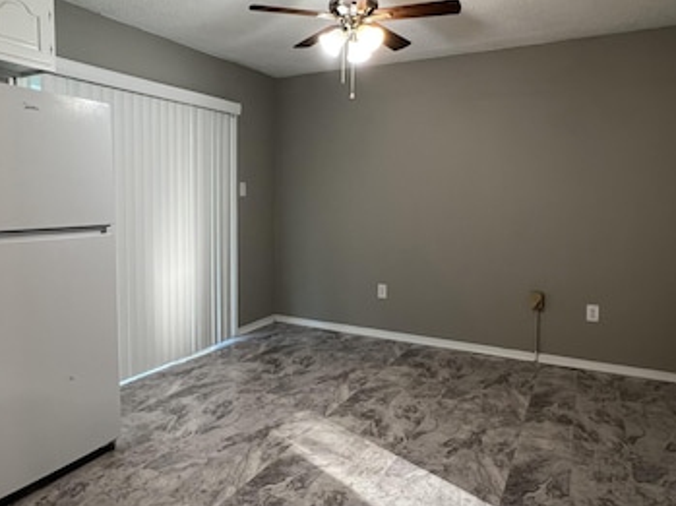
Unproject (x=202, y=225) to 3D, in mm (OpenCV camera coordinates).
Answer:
(-1110, -228, 4115)

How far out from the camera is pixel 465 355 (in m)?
4.17

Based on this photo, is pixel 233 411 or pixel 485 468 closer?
pixel 485 468

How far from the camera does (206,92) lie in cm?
400

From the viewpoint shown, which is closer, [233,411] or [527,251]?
[233,411]

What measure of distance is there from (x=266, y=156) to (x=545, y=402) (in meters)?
3.08

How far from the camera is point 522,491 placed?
2.34m

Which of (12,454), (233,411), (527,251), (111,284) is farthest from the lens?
(527,251)

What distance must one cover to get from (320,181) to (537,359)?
2.35m

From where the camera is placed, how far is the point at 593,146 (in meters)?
3.72

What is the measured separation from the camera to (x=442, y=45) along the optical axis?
12.6 ft

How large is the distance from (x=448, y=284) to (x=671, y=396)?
5.40ft

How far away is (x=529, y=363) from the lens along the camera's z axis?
13.1 ft

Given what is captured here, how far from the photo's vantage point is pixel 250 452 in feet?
8.56

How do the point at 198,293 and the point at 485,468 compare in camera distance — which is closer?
the point at 485,468

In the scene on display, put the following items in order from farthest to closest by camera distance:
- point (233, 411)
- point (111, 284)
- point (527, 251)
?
point (527, 251) > point (233, 411) > point (111, 284)

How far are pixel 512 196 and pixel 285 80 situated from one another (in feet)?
7.67

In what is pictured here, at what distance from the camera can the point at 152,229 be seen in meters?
3.64

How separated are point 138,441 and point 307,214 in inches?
104

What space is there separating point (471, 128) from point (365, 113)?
94cm

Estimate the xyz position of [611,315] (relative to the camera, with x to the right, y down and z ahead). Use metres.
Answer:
(1.95, 0.44, 3.79)

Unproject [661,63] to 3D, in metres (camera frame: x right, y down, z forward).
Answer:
(2.15, -1.28, 3.47)

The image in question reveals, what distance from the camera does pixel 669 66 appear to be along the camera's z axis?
3454 millimetres
